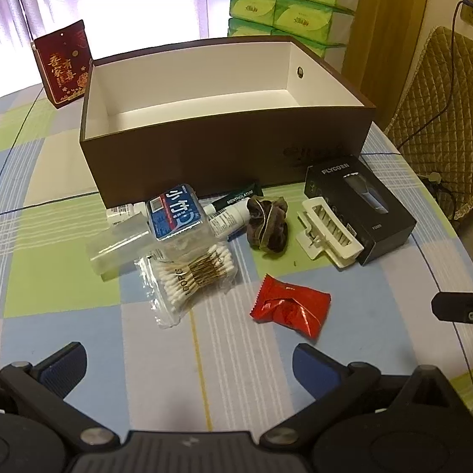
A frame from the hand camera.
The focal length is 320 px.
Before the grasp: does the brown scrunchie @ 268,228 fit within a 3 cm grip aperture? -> no
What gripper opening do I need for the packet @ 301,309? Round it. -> roughly 4 cm
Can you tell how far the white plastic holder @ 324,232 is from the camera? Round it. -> roughly 31 cm
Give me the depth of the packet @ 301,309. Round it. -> roughly 28 cm
